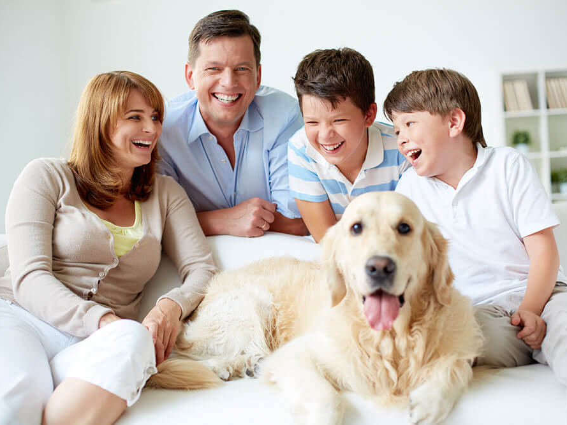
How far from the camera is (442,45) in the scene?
5.48m

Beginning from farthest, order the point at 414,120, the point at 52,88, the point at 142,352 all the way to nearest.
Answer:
1. the point at 52,88
2. the point at 414,120
3. the point at 142,352

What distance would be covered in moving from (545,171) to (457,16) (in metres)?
2.01

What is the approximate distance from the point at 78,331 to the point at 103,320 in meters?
0.11

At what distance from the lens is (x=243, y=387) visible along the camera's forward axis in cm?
138

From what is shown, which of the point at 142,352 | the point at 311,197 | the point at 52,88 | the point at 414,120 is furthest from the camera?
the point at 52,88

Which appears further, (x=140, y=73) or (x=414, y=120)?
(x=140, y=73)

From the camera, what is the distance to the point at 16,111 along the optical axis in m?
4.65

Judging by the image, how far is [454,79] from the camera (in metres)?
1.77

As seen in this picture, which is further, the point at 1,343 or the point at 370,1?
the point at 370,1

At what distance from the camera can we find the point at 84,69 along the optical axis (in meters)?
5.60

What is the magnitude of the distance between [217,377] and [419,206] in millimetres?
948

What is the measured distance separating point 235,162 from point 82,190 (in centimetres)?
80

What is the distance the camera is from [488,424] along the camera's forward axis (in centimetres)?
114

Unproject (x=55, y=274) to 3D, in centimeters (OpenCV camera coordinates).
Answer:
(-79, 22, 169)

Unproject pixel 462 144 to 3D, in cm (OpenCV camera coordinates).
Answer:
(65, -25, 175)

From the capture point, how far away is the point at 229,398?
1.30 metres

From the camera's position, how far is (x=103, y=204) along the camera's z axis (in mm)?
1834

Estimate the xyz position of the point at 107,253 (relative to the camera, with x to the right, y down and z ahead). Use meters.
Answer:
(-0.63, 0.15, 1.75)

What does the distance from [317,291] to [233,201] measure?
0.99m

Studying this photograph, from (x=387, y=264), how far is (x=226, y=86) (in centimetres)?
142

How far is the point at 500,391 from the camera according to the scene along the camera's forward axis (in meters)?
1.19
